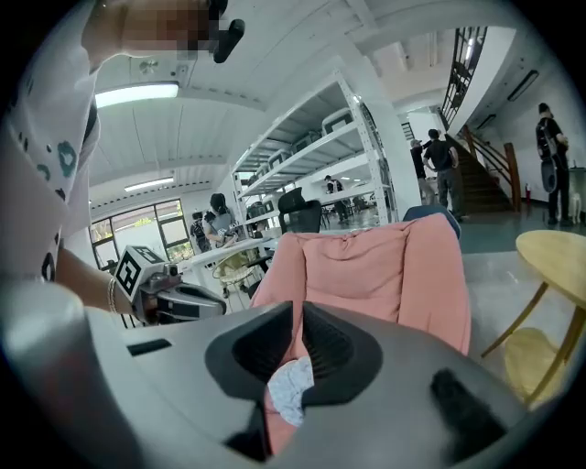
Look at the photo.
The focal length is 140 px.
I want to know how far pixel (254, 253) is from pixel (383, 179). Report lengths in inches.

78 in

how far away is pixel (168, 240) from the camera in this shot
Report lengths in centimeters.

345 cm

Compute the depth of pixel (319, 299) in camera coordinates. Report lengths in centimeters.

49 cm

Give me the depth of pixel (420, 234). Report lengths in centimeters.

32 cm

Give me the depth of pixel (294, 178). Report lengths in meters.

1.83 m

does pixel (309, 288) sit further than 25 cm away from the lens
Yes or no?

Yes

